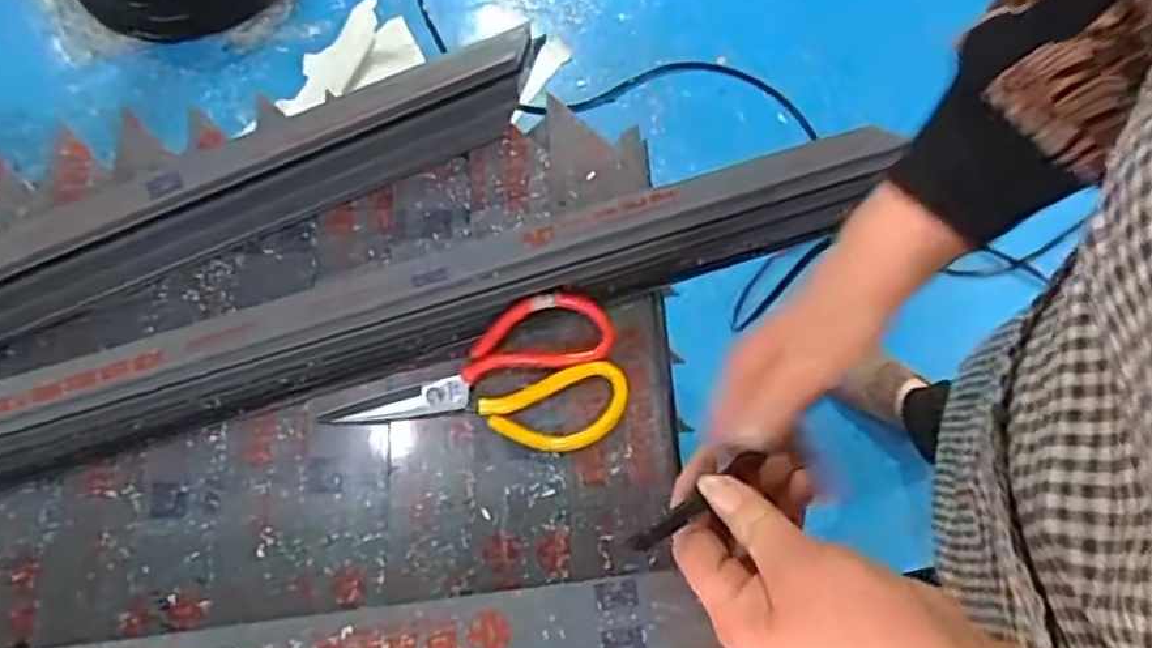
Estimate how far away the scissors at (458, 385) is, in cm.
55.1
